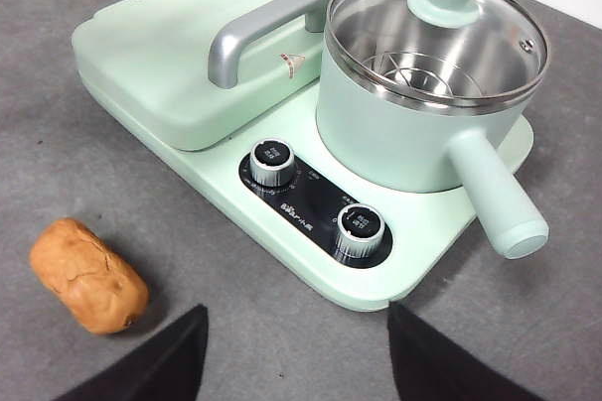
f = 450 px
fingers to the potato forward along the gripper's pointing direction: 14.9 cm
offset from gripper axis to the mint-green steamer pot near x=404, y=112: 6.9 cm to the right / 2.7 cm up
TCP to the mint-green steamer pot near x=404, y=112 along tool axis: 18.8 cm
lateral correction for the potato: Left
